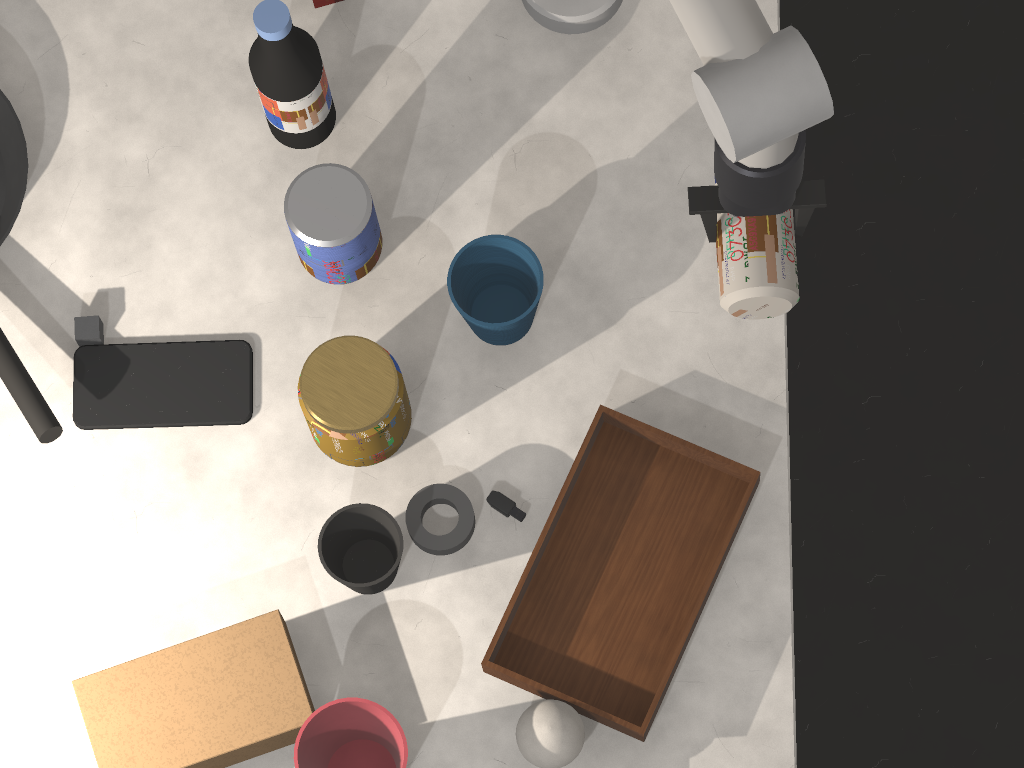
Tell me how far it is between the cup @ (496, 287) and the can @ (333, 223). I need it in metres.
0.17
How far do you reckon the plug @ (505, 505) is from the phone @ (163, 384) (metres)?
0.31
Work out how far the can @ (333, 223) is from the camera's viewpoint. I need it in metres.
2.78
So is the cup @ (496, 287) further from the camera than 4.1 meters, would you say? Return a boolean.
false
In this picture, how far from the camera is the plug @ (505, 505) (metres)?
2.81
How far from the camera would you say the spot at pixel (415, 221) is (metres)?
2.89
